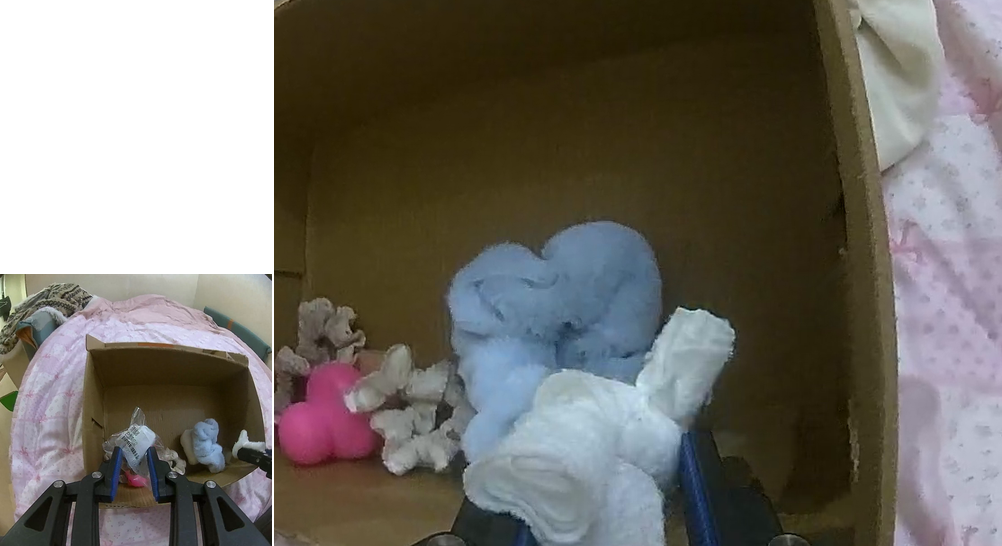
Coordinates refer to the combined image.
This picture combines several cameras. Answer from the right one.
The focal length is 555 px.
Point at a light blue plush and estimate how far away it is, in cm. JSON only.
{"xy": [554, 302], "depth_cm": 16.9}
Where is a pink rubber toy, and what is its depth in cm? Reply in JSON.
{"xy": [328, 412], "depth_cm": 21.2}
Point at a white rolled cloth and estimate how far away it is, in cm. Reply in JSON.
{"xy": [608, 448], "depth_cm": 10.6}
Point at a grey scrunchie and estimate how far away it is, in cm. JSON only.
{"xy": [414, 407], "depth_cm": 21.9}
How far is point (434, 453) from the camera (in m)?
0.21
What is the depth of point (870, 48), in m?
0.21
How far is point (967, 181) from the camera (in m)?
0.20
